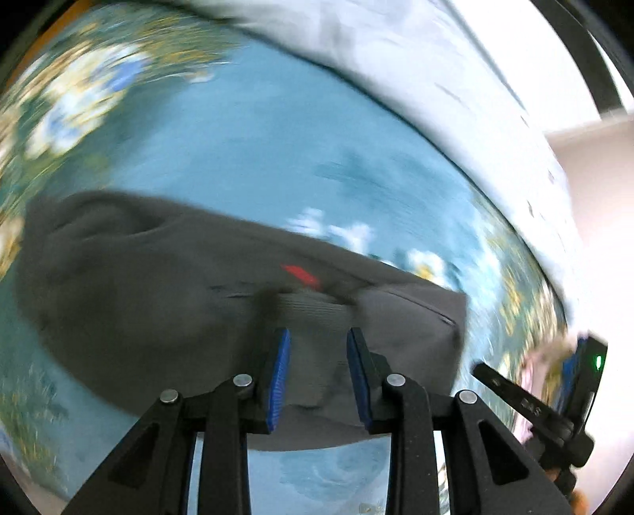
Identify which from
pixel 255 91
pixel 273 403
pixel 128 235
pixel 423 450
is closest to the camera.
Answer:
pixel 423 450

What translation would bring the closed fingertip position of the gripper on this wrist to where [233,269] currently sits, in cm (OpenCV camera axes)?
(-6.6, -3.7, 5.8)

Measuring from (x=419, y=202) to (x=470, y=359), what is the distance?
0.25m

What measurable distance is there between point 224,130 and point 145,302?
0.17m

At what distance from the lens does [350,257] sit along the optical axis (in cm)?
22.4

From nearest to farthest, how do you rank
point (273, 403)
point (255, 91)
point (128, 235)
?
point (273, 403)
point (128, 235)
point (255, 91)

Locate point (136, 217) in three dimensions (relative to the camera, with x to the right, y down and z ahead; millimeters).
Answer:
(-147, -45, 156)

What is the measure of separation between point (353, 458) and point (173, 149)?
0.39 metres

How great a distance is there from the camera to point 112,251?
144 millimetres

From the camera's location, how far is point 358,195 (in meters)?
0.25

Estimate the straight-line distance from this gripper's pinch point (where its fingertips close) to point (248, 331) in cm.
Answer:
7.6

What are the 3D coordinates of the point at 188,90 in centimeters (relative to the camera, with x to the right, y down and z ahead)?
(-13.9, -19.8, 18.4)

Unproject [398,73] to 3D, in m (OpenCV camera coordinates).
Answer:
(0.124, -0.296, 0.257)

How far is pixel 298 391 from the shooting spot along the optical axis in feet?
0.61

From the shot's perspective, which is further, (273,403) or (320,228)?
(320,228)

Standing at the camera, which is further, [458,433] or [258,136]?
[258,136]

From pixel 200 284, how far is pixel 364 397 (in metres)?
0.15

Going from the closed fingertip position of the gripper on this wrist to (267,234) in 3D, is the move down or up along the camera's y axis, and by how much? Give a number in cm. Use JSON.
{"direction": "up", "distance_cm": 6.7}

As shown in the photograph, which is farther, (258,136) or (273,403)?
(258,136)

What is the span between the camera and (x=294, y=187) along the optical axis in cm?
22.4

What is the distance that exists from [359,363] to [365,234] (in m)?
0.18

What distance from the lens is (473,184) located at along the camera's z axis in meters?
0.34

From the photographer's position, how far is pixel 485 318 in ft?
1.07

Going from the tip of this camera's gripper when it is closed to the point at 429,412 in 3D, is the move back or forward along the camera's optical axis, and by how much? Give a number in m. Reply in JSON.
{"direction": "back", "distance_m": 0.070}

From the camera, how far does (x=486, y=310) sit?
1.081ft

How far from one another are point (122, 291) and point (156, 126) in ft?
0.54

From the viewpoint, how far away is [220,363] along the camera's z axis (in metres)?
0.17
